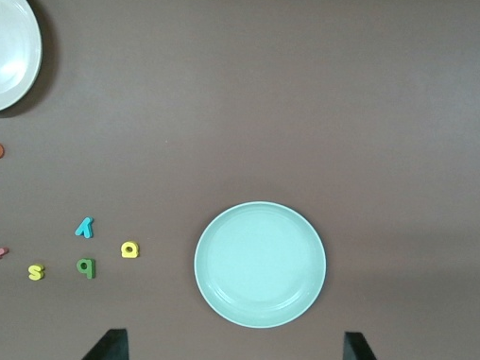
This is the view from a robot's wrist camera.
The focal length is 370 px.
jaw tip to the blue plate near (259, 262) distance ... 0.409m
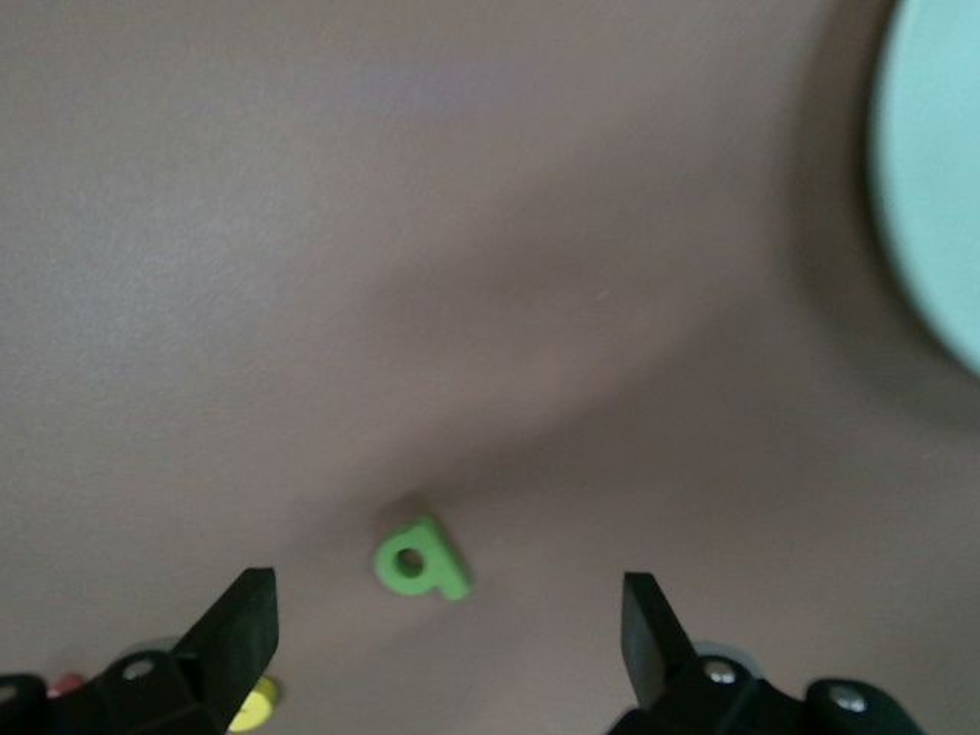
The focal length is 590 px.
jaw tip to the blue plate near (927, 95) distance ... 0.208m
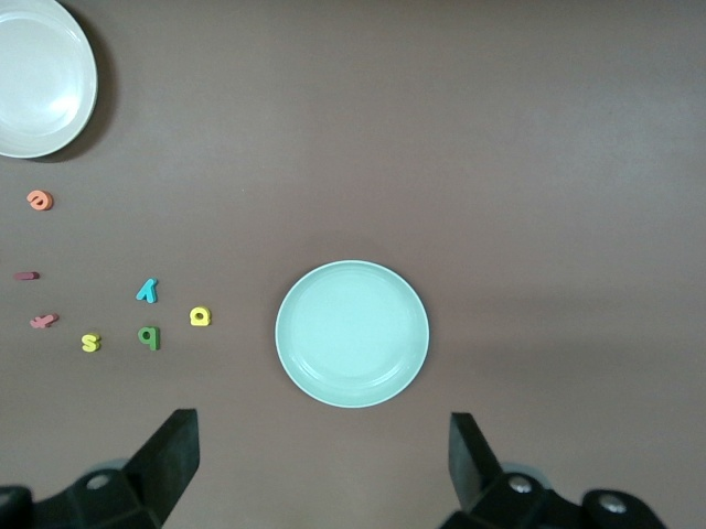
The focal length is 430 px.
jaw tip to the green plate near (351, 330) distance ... 0.409m
